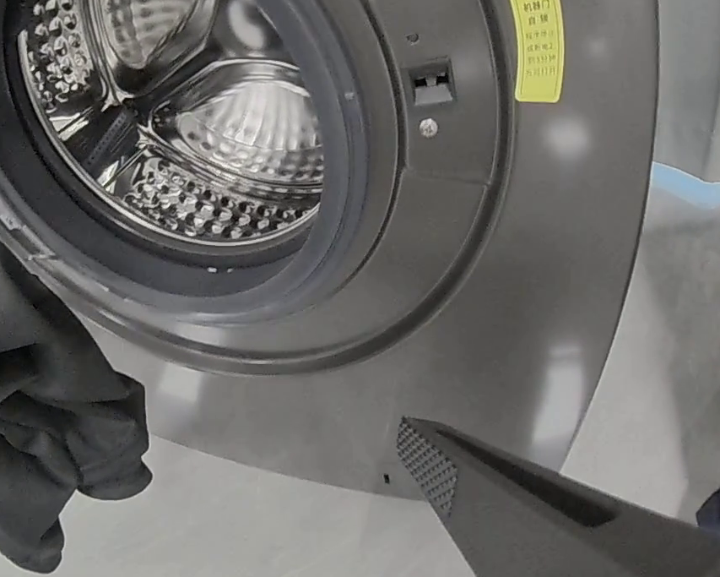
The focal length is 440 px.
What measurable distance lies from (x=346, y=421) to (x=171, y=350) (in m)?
0.173

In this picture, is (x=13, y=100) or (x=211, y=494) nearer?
(x=13, y=100)

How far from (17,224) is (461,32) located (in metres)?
0.393

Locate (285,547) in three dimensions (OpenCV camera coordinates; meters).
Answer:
(-0.064, 0.298, 0.482)

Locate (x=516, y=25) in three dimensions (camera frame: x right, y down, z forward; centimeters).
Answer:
(6.8, -9.6, 15.9)

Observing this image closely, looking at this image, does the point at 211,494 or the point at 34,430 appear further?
the point at 211,494

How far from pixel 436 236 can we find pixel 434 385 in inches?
5.14

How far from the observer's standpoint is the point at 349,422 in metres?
0.398

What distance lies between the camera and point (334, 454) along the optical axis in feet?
1.487

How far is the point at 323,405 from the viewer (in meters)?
0.387

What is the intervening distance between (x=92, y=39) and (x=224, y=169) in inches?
10.29

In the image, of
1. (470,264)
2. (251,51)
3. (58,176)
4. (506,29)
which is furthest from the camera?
(251,51)

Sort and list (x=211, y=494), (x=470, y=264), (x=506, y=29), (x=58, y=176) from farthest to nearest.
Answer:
(x=211, y=494) → (x=58, y=176) → (x=470, y=264) → (x=506, y=29)

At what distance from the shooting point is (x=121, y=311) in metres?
0.383

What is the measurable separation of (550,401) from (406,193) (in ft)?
0.629

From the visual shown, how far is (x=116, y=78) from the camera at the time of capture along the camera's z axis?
49.5 cm

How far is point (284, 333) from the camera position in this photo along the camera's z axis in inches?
13.37

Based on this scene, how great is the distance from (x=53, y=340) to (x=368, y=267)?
179 mm

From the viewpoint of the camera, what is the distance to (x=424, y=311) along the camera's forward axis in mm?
283

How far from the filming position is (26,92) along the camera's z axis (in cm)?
28.6

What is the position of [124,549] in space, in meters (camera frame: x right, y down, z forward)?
(-0.263, 0.349, 0.474)

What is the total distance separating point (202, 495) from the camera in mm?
531

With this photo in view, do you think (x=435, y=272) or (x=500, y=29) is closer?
(x=500, y=29)
